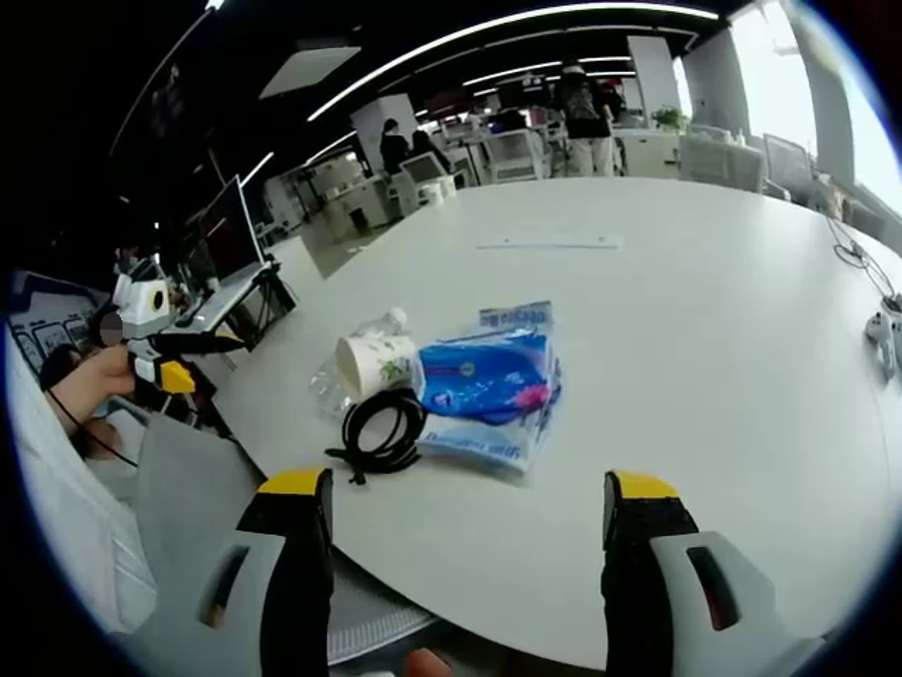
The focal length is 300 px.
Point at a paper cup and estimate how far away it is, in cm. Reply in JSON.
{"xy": [371, 363], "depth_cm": 30.1}
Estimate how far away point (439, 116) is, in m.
2.782
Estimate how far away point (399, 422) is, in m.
0.319
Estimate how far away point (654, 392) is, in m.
0.250
